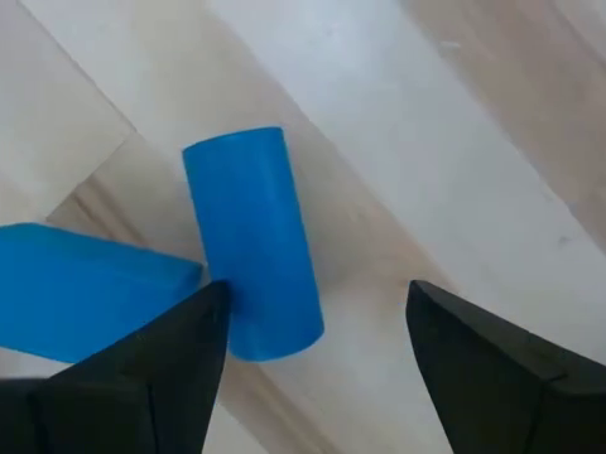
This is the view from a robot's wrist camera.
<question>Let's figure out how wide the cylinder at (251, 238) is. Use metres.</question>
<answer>0.028 m</answer>
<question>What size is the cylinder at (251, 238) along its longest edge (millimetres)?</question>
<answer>61 mm</answer>
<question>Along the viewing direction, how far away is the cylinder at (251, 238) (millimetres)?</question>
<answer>109 mm</answer>
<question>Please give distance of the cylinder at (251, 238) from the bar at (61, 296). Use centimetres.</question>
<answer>5.4 cm</answer>
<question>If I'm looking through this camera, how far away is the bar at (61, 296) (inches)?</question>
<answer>4.4 in</answer>
